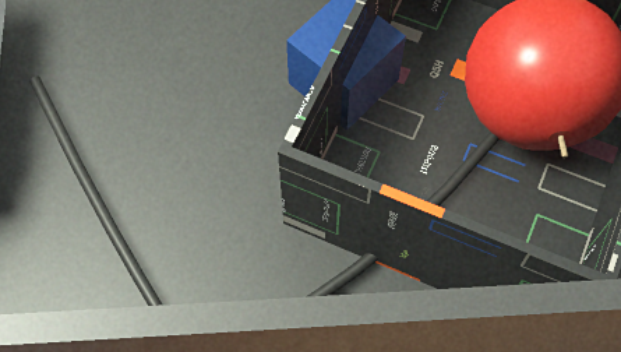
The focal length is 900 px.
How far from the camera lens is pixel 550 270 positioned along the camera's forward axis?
350 millimetres

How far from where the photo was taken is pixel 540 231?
43.1 centimetres

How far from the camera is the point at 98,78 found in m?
0.471

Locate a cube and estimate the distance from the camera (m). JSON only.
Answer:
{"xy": [366, 67], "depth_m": 0.422}

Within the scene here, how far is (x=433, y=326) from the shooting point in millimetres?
250

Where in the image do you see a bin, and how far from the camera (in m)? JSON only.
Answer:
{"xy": [447, 130], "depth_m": 0.454}

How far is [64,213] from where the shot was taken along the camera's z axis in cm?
43.9

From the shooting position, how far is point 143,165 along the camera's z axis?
0.449 metres
